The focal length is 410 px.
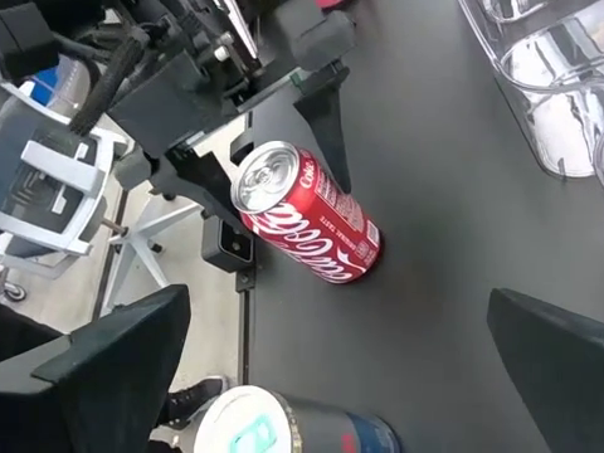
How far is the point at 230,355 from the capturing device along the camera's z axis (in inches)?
56.05

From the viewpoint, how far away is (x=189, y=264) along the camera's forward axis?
1868mm

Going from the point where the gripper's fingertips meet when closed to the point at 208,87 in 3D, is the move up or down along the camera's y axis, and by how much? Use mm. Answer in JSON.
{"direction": "up", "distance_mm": 87}

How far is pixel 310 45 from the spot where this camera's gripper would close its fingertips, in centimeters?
16.1

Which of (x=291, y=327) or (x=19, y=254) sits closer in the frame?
(x=291, y=327)

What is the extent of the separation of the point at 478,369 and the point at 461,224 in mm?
107

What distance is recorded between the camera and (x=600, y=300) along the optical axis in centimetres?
24.4

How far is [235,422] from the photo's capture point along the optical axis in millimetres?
191

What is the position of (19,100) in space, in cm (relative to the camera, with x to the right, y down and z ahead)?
(-104.4, -46.7, 149.6)

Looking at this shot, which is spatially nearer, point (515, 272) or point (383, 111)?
point (515, 272)

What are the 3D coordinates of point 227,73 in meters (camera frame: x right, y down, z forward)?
(-0.040, -0.082, 0.220)

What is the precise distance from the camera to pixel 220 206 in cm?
29.5

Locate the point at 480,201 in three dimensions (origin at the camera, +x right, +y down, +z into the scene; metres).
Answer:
(0.137, -0.019, 0.314)

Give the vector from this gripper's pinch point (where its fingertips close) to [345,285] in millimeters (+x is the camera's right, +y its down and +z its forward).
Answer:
(27, 31, 239)

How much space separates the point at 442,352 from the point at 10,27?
0.306 m

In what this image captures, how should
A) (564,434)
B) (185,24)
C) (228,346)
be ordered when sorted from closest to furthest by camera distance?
1. (564,434)
2. (185,24)
3. (228,346)

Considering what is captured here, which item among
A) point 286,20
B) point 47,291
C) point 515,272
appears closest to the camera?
point 515,272

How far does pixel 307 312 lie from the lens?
0.357m

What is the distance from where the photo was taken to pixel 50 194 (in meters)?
1.486

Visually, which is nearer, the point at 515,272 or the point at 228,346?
the point at 515,272

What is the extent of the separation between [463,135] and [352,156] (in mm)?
106

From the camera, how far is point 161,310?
0.291 feet

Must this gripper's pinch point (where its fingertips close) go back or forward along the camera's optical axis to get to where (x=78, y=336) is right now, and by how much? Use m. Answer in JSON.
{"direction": "back", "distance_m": 0.037}

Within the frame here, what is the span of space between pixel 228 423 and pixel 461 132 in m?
0.291

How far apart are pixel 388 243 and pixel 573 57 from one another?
0.207 metres

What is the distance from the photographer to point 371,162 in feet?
1.282

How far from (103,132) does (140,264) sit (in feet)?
2.289
